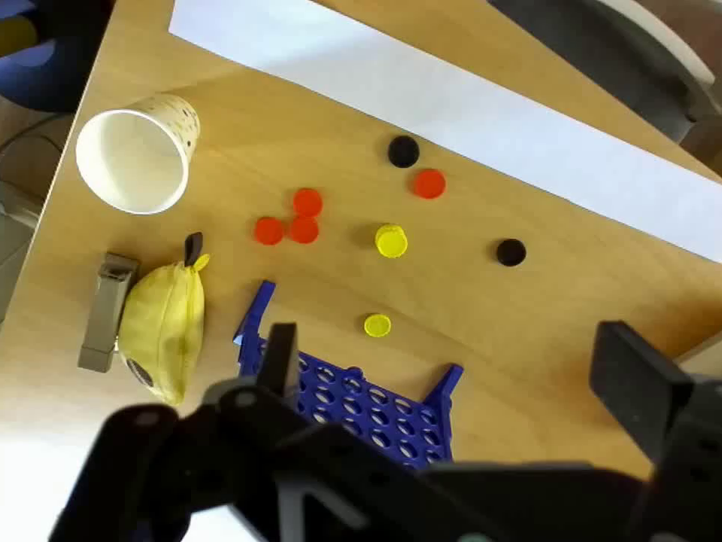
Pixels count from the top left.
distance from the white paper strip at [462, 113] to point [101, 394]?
585 millimetres.
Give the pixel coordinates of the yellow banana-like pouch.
[165, 332]
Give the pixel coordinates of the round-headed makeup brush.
No round-headed makeup brush in this image.
